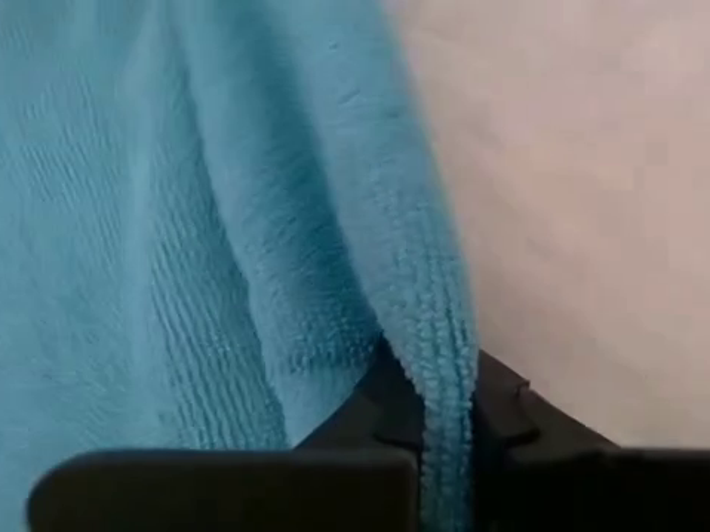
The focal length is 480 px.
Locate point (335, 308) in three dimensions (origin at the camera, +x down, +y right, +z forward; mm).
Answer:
(10, -4, 114)

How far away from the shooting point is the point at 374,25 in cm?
12.7

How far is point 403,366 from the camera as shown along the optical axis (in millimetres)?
81

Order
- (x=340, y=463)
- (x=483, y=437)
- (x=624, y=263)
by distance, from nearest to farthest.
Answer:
(x=340, y=463) < (x=483, y=437) < (x=624, y=263)

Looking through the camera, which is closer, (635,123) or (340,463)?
(340,463)

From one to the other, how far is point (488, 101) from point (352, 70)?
0.036 m

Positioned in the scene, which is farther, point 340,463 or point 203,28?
point 203,28

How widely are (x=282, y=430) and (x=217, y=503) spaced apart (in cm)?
8.1

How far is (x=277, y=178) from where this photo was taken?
123 mm

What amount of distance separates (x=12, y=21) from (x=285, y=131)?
0.375ft

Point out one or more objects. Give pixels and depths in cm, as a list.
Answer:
- cloth [134,223]: 13.8 cm

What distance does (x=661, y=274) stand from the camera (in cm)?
10.4

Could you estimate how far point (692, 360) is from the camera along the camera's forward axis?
9.9cm

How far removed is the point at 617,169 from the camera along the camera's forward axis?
0.112 m

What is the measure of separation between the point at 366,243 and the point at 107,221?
81 mm

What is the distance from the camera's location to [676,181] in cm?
10.9

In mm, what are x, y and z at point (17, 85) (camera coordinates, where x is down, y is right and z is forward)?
(-58, -109, 162)

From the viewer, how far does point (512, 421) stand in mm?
63
